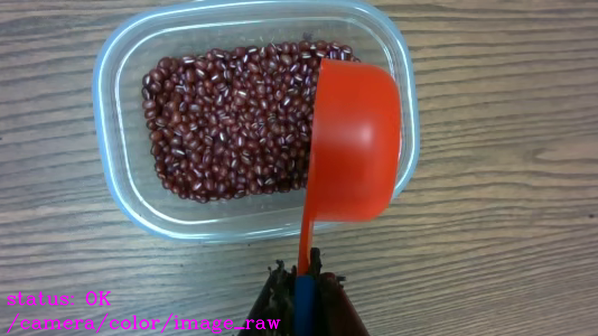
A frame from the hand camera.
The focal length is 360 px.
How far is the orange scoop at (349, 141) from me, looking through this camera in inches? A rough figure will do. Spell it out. Five inches.
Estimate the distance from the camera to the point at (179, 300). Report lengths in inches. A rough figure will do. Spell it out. Ten inches.
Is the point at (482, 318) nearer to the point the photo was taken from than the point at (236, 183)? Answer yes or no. No.
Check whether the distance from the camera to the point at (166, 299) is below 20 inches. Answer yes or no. Yes.
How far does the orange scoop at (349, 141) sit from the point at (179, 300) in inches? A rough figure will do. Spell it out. Eight inches.
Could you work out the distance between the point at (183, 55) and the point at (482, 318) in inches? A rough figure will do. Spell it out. Twelve inches.
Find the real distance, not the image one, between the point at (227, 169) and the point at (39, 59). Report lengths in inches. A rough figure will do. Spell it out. Five inches.
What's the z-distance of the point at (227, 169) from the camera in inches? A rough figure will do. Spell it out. Nine inches.
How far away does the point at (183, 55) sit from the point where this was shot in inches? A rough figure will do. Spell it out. Eight inches.
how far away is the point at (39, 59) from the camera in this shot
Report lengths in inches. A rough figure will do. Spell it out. Nine inches.
